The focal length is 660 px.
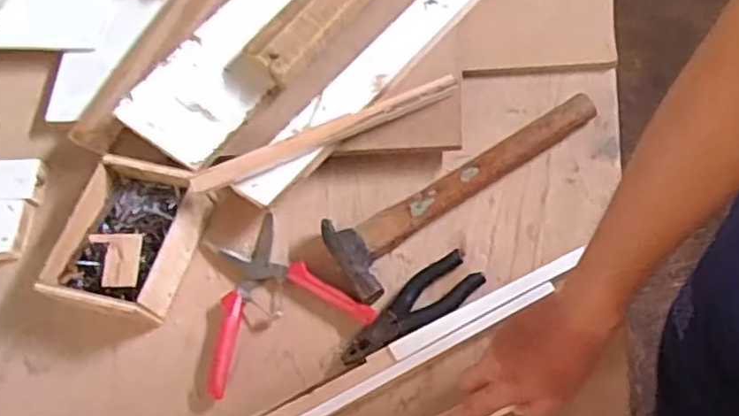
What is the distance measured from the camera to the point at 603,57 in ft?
2.309

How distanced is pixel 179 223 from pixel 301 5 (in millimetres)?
251

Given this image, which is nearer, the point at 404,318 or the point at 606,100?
the point at 404,318

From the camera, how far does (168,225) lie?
675 mm

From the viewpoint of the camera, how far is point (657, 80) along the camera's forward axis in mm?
1508

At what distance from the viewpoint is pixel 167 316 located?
666mm

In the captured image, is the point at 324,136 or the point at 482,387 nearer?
the point at 482,387

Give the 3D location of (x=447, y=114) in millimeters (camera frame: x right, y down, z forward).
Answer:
(84, -97, 689)

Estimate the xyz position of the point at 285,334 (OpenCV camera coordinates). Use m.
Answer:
(-0.075, 0.118, 0.636)

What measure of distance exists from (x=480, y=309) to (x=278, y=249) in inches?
8.41

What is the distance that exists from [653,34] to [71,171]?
1359 millimetres

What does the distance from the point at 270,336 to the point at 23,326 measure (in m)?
0.234

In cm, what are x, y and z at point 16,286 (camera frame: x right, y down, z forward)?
(-33.4, 7.7, 70.2)

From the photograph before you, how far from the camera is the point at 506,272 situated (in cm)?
61.4

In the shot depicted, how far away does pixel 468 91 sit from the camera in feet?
2.356

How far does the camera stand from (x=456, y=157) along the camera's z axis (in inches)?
26.90

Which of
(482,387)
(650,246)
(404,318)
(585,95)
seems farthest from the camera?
(585,95)

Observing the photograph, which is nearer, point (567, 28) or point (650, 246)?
point (650, 246)

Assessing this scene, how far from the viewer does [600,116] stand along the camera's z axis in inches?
26.77

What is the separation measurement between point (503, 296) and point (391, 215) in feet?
0.444

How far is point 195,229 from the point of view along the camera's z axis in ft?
2.244

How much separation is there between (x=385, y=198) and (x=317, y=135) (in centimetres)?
9.5

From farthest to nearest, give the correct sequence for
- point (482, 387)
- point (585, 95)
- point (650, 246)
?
point (585, 95)
point (482, 387)
point (650, 246)
